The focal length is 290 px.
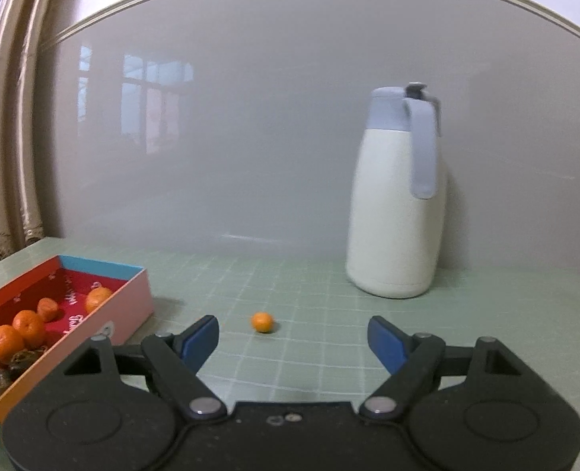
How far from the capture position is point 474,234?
0.432 m

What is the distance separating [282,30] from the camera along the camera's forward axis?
0.400 metres

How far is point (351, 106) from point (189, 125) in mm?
273

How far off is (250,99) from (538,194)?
1.724ft

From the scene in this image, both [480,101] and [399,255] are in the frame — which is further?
[480,101]

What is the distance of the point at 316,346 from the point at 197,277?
0.704 ft

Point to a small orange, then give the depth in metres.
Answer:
(262, 322), 0.287 metres

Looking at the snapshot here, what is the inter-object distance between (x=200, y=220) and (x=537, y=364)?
1.785 feet

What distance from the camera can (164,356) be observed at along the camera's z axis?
0.249ft

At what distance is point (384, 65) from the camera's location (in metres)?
0.389

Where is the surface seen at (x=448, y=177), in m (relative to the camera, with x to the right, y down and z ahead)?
(0.250, -0.094, 0.417)

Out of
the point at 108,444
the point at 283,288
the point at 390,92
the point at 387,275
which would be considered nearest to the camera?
the point at 108,444

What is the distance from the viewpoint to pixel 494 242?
42.7 cm

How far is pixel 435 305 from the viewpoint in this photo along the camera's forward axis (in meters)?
0.340

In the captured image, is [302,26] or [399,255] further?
[302,26]

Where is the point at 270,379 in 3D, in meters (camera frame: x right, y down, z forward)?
(-0.017, 0.121, 0.230)

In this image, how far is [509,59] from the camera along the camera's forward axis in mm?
336

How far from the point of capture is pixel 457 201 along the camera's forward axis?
424mm
